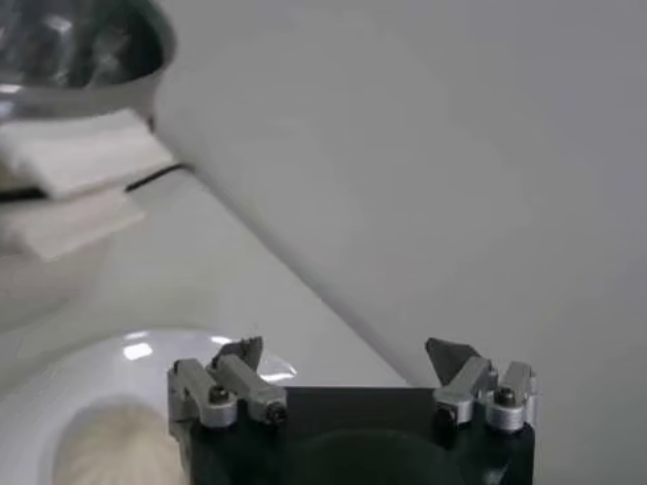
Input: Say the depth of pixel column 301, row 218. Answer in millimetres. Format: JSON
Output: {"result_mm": 571}
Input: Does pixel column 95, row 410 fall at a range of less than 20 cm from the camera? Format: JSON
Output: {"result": false}
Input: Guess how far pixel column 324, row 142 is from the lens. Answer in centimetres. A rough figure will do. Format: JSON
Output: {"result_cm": 53}
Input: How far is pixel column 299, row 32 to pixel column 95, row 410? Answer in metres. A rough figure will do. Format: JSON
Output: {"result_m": 0.44}
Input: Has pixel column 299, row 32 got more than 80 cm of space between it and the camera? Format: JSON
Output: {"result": false}
